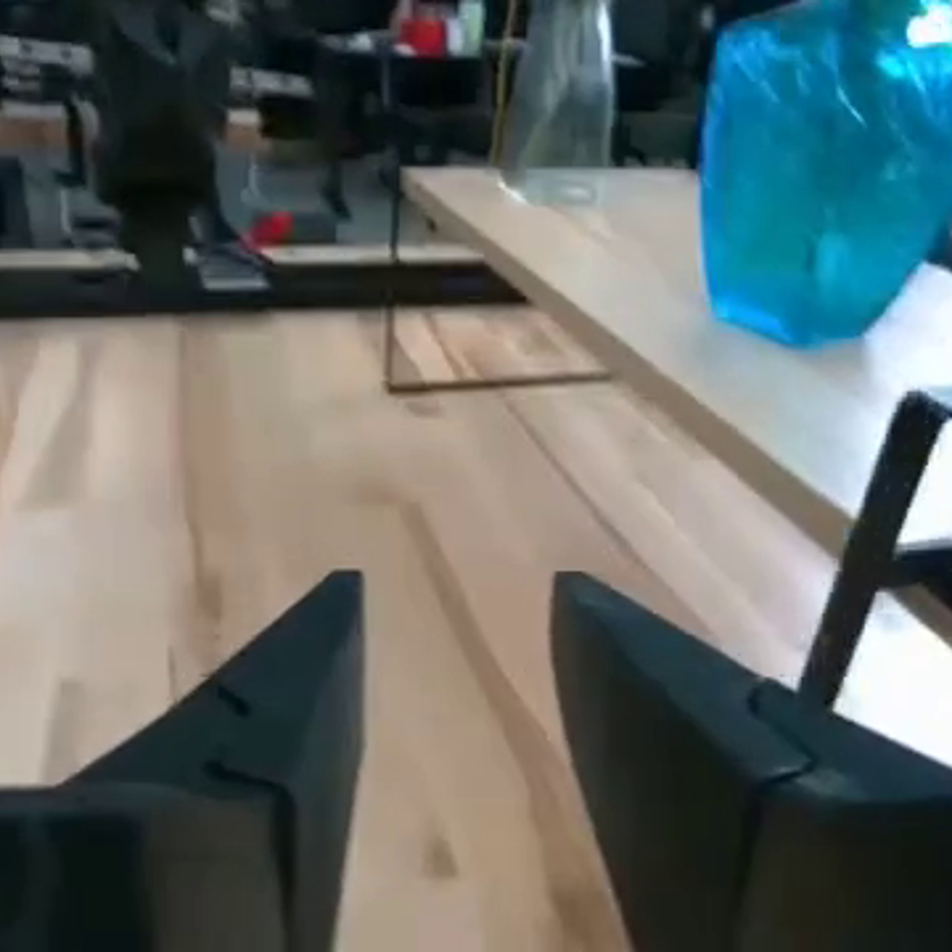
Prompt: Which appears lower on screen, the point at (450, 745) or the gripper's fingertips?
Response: the point at (450, 745)

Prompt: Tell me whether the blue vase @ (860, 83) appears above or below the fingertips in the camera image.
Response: above

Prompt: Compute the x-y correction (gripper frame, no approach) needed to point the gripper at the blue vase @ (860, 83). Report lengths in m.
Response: 0.122m to the right; 0.074m up

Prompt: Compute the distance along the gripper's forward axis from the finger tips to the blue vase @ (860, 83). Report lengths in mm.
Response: approx. 170mm

